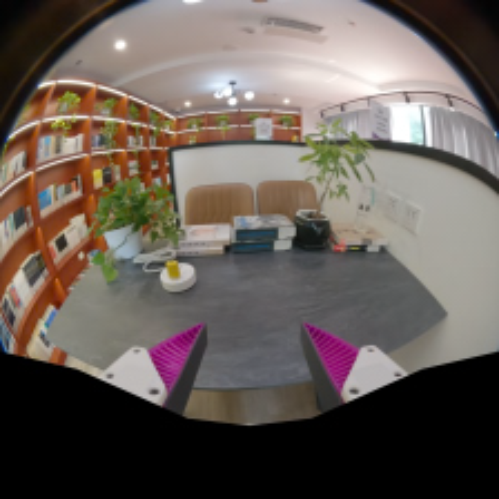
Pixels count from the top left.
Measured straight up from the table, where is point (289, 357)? roughly 0.0 centimetres
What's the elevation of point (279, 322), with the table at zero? roughly 0.0 centimetres
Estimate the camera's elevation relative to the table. roughly 32.0 centimetres
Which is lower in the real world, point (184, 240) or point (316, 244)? point (316, 244)
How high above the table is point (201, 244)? roughly 3.5 centimetres
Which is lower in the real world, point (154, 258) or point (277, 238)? point (154, 258)
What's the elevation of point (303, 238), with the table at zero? roughly 3.7 centimetres
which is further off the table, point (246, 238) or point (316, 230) point (316, 230)
